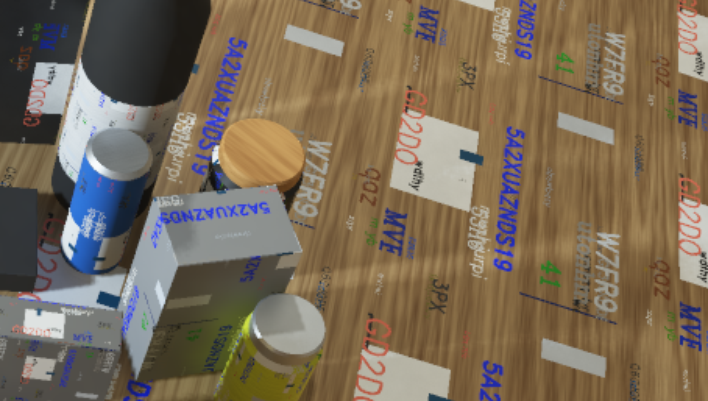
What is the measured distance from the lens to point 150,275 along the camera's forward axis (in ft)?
3.818

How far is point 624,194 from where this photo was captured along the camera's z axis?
1524 millimetres

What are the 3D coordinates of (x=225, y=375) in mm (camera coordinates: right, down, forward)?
(-100, 135, 1202)

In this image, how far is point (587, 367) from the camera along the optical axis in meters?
1.374

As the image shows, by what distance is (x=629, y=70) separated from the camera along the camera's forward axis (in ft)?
5.390

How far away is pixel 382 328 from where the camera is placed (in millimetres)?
1332

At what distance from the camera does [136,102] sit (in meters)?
1.192

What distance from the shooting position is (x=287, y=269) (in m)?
1.162

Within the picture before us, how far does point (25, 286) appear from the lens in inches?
48.67

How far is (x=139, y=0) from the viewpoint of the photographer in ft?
3.700
